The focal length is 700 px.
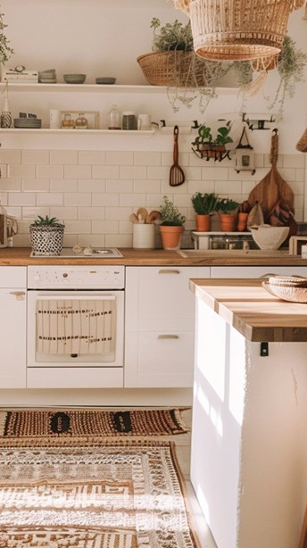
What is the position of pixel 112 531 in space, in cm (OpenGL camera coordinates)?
(-17, -109, -307)

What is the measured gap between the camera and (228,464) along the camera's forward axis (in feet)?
9.10

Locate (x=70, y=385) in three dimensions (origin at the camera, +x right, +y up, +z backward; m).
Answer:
(-0.53, -0.71, -4.58)

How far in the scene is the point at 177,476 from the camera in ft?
11.9

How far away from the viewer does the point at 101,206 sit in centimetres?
523

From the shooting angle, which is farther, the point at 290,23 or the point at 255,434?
the point at 290,23

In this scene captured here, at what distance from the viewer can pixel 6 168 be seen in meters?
5.12

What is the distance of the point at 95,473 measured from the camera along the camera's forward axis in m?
3.66

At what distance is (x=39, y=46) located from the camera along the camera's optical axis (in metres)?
5.07

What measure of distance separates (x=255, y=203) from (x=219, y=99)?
32.8 inches

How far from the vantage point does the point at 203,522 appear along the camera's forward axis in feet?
10.4

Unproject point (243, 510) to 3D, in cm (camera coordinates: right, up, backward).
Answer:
(32, -85, -262)

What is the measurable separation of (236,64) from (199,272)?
1519 millimetres

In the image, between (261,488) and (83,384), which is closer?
(261,488)

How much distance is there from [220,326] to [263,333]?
672mm

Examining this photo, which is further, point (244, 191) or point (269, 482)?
point (244, 191)

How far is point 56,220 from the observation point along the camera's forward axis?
5206mm

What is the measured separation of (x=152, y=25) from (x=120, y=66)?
51 centimetres

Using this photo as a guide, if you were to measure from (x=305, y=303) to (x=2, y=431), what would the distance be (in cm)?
220

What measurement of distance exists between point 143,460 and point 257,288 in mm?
1234

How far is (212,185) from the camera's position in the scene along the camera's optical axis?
5.31 meters
